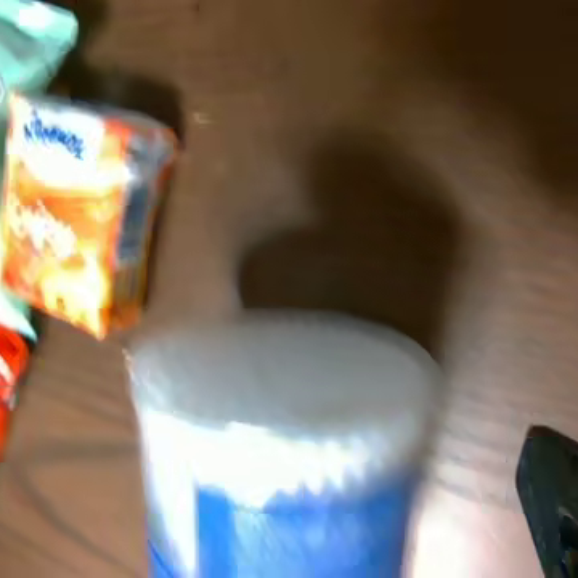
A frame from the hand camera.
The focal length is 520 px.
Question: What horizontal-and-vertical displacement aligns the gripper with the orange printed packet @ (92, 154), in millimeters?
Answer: left: 49 mm / up: 41 mm

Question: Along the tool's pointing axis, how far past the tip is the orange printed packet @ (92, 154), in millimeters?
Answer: 96 mm

